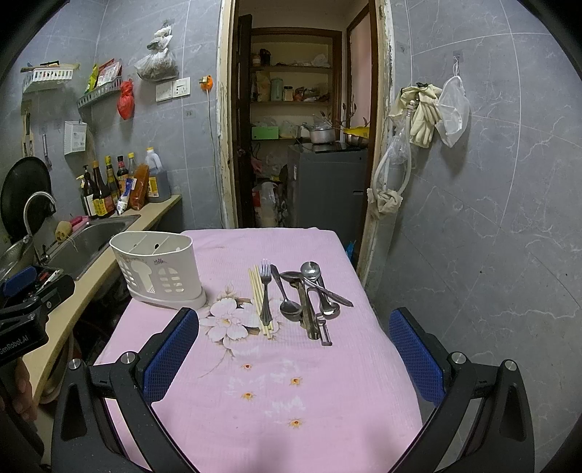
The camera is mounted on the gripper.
Operator: The peeler seen at (322, 325) — depth (cm)? Roughly is fine.
Robot: I'd estimate 35 cm.
Operator: Which is closer to the camera if you compare the white utensil caddy seen at (158, 273) and the fork seen at (265, 291)?
Robot: The white utensil caddy, I think.
Operator: From this vantage point, how far off is the pink-clothed table seen at (287, 381) (cm)? Roughly is fine.
Robot: Close to 26 cm.
Operator: Measure the fork seen at (265, 291) to the surface at (308, 140), straight line. Measure in cm. Roughly is fine.
Robot: About 185 cm, straight-line.
Operator: Not the pixel distance, the real one: how far is the peeler seen at (322, 325) from the pink-clothed table seen at (287, 381) (cm)? Roughly is fine.
Robot: Around 11 cm.
Operator: Checking: how far is the knife seen at (304, 306) from my camera right now (cm)? Roughly is fine.
Robot: I'd say 39 cm.
Operator: Measure how far the white utensil caddy seen at (158, 273) and the knife seen at (304, 306) are from each other. Measure in cm. Roughly is fine.
Robot: Somewhere around 26 cm.
